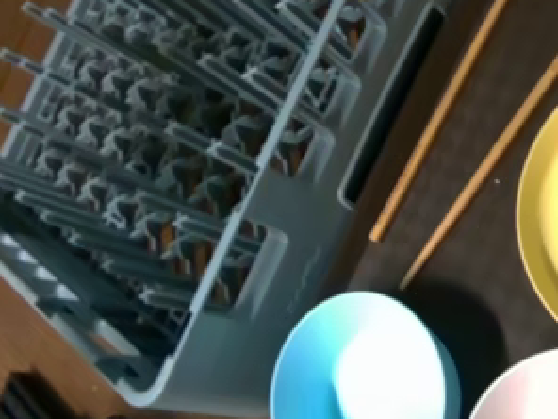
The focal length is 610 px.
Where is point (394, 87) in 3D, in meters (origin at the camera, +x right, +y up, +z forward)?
(0.080, 0.083, 0.415)

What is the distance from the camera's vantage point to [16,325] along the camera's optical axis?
2.299 feet

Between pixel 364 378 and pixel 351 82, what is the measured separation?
0.628ft

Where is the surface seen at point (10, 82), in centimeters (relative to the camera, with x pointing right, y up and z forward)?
(-34.9, 16.7, 89.3)

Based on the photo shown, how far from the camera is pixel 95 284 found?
0.56 metres

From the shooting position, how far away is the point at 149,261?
54.3 centimetres

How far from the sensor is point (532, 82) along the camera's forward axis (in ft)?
1.23

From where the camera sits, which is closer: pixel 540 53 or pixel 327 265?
pixel 540 53

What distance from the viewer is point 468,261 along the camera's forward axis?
36.8 cm

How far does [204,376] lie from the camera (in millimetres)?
390

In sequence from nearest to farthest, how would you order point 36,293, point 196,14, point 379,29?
point 379,29, point 36,293, point 196,14

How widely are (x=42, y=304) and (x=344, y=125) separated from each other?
0.27 m

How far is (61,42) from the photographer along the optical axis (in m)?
0.76

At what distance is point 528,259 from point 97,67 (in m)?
0.54

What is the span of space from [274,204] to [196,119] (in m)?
0.21

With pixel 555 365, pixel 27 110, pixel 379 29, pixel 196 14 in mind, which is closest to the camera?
pixel 555 365

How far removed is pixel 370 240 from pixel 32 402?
0.38 meters

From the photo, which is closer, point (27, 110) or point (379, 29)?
point (379, 29)

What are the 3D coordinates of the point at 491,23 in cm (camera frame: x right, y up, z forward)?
(14.4, 12.6, 40.5)

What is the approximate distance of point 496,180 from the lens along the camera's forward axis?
37.0 centimetres

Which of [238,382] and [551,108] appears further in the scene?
[238,382]

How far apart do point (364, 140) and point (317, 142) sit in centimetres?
3.6

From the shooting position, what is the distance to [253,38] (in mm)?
542
